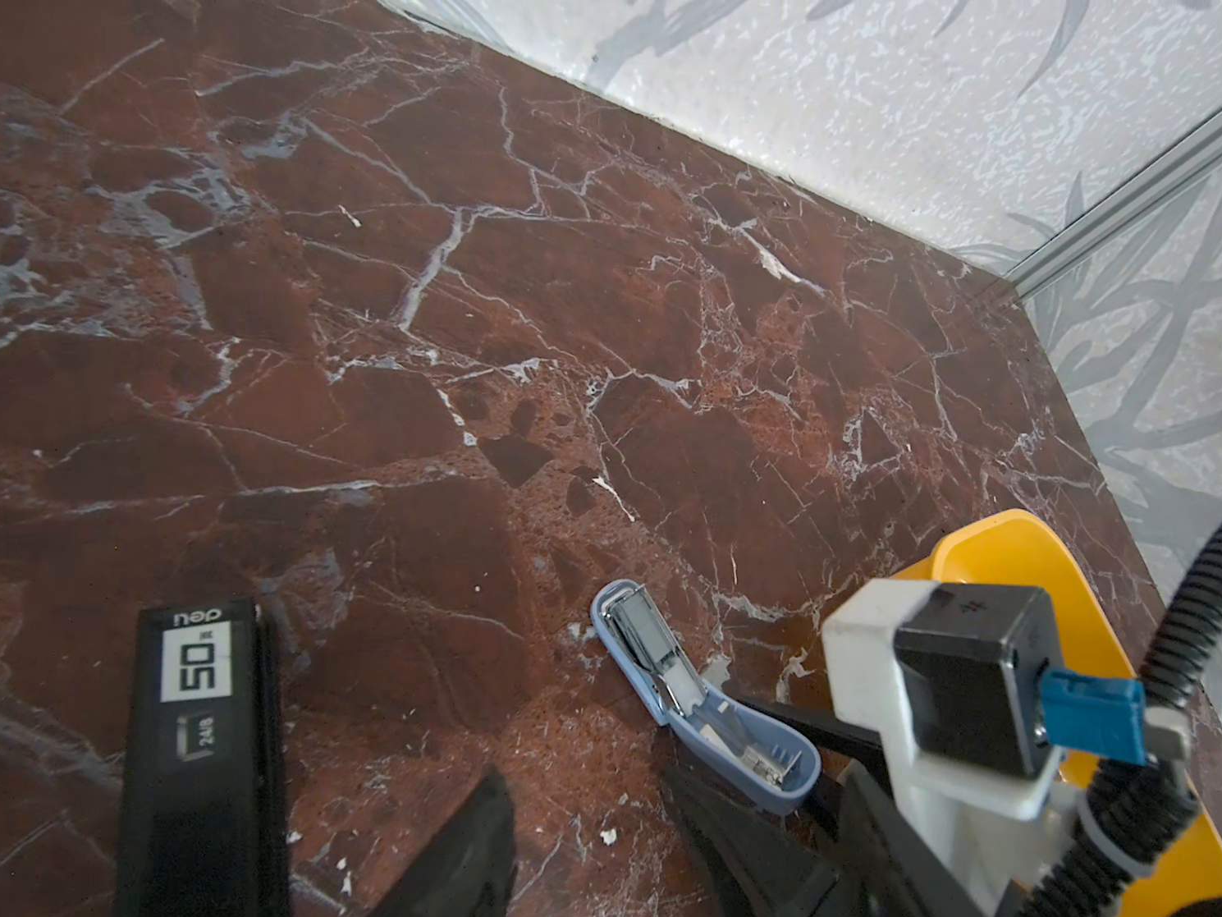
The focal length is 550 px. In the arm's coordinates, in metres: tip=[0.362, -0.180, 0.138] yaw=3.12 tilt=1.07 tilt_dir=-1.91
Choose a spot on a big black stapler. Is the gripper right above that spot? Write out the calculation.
Big black stapler: pixel (199, 767)
Going straight down, the gripper lands at: (485, 822)
Error right in the picture ≈ -0.078 m
Error up in the picture ≈ 0.009 m
Picture right, in the arm's axes = (cos(yaw), sin(yaw)) = (cos(3.12), sin(3.12)) = (-1.000, 0.022)
Picture up, in the arm's axes = (-sin(yaw), cos(yaw)) = (-0.022, -1.000)
Move = error right × picture right + error up × picture up = -0.078 × (-1.000, 0.022) + 0.009 × (-0.022, -1.000) = (0.078, -0.011) m
Target = tip + move = (0.362, -0.180) + (0.078, -0.011) = (0.440, -0.191) m
Length of the move = √(0.078² + (-0.011)²) = 0.079 m
Lined up (within 0.02 m)? 0.079 ≥ 0.02, so no
